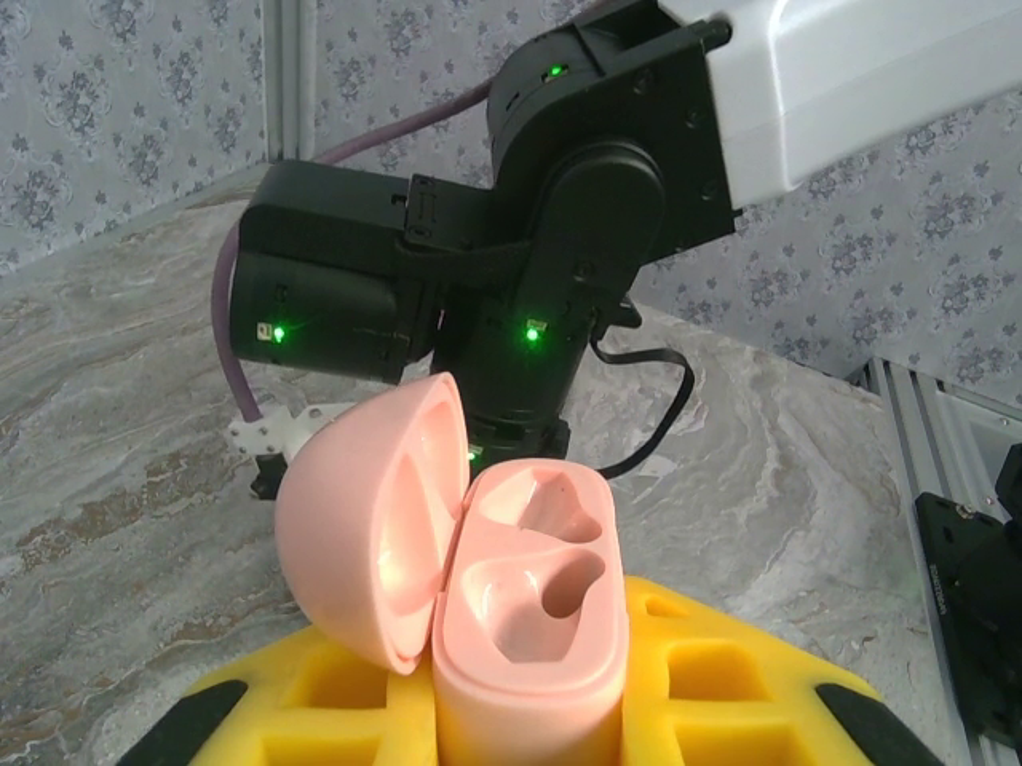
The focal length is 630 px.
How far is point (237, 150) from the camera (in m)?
0.709
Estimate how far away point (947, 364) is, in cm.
66.9
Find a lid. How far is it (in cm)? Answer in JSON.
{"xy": [371, 495], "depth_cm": 5.9}
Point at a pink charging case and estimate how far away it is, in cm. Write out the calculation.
Position in the image: (502, 570)
Endpoints: (283, 569), (621, 569)
Apparent span = 621 - 283 = 338 px
Actual span: about 3.8 cm
Distance = focal length * actual span / apparent span = 630 * 3.8 / 338 = 7.1 cm
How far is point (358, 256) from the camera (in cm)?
20.0
